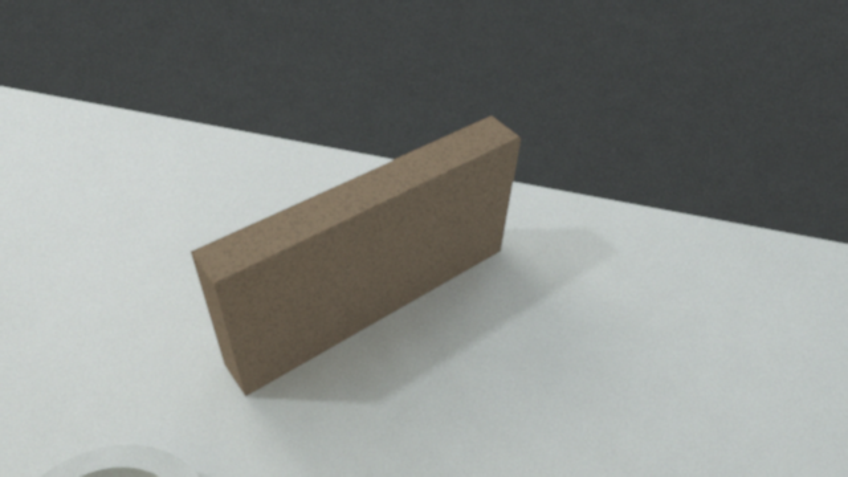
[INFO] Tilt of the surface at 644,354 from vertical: 90 deg
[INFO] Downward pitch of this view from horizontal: 46 deg
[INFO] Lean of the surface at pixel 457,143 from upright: 90 deg
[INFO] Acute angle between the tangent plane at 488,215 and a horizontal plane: 90 deg
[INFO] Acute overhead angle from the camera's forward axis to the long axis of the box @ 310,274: 50 deg
